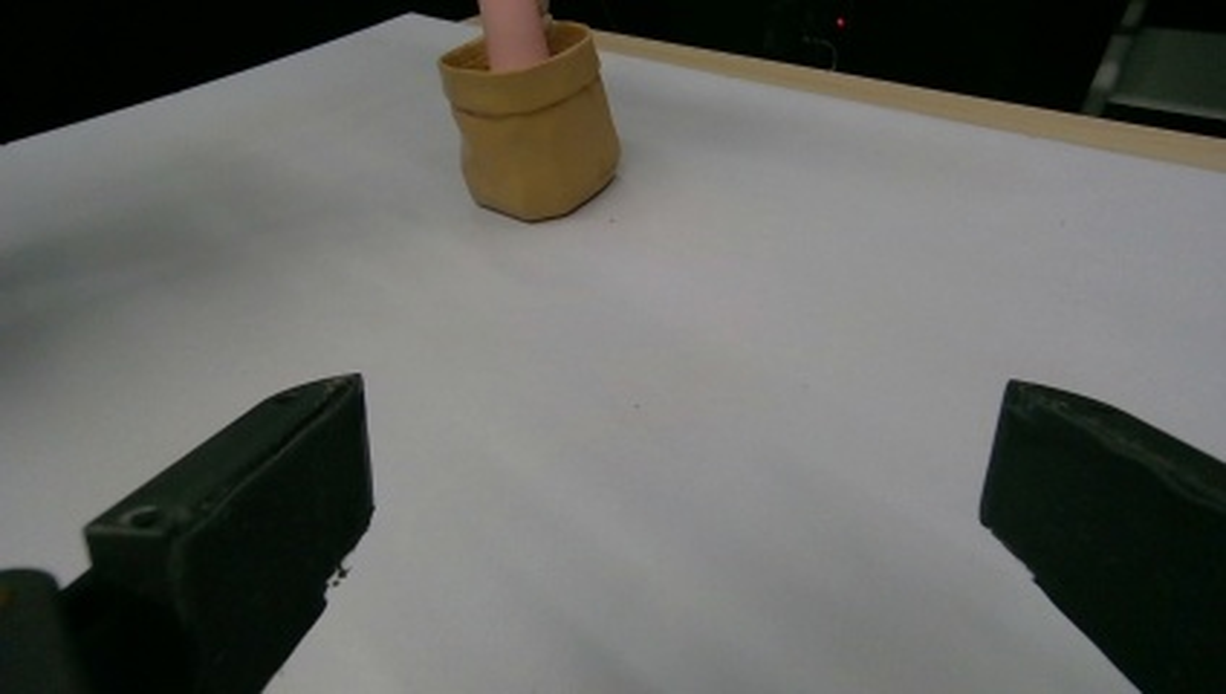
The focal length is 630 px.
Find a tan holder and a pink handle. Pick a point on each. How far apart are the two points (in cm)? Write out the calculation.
Tan holder: pixel (533, 122), depth ≈ 28.9 cm
Pink handle: pixel (513, 33), depth ≈ 30.6 cm
Offset across the image ≈ 5.2 cm
Depth offset = 30.6 - 28.9 = 1.7 cm
Straight-line distance = √(offset across the image² + depth offset²) = √(5.2² + 1.7²) = 5.5 cm
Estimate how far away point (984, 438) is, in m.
0.201
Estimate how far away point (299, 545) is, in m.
0.071
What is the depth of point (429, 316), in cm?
27.5
